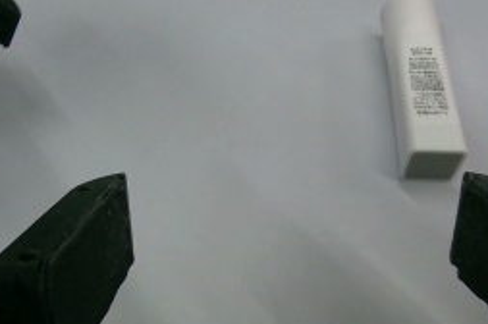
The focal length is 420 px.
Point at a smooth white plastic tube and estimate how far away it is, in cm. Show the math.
Position in the image: (433, 149)
Endpoints: (393, 88), (450, 81)
Size in the image = √((450 - 393)² + (88 - 81)²) = 57 px
True size ≈ 2.1 cm
Distance = focal length × true size / size in the image = 420 × 2.1 / 57 = 15.5 cm
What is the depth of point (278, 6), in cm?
23.1
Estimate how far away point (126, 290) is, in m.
0.14
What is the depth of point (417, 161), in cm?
14.8
